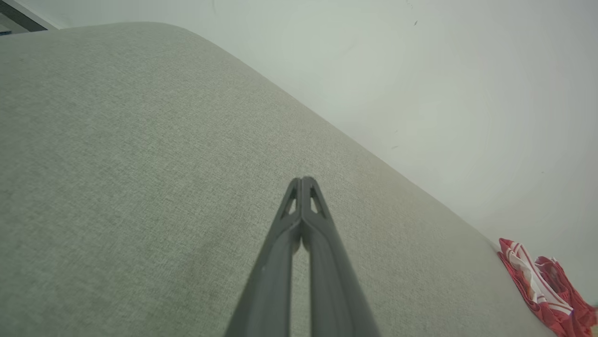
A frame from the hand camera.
Operator: How much is the distance from point [220, 53] to the garment seen at [542, 288]? Round it. Tell me briefly.
Robot: 0.79 metres or so.
Operator: How much is the distance from point [164, 98] to point [100, 196]? Round it. Tell me briefly.
Robot: 0.13 metres or so.
Operator: How much is the distance from point [179, 217] to point [366, 175]? Round it. Tell me briefly.
Robot: 0.28 metres or so.
Operator: How much is the distance from point [503, 306] to point [534, 321]? Round it. Tell me briefly.
Robot: 0.13 metres or so.
Operator: Which has the larger distance to the camera, point [164, 98] or the garment seen at [542, 288]? Tell me briefly.
Robot: The more distant is the garment seen at [542, 288].
